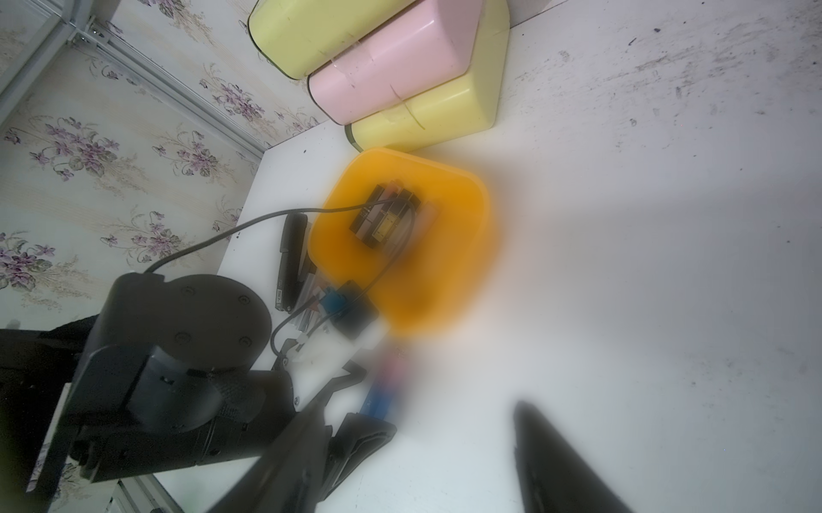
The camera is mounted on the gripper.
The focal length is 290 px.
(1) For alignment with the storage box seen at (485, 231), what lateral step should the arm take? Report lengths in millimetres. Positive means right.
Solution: 60
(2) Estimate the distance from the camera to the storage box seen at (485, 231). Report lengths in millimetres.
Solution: 252
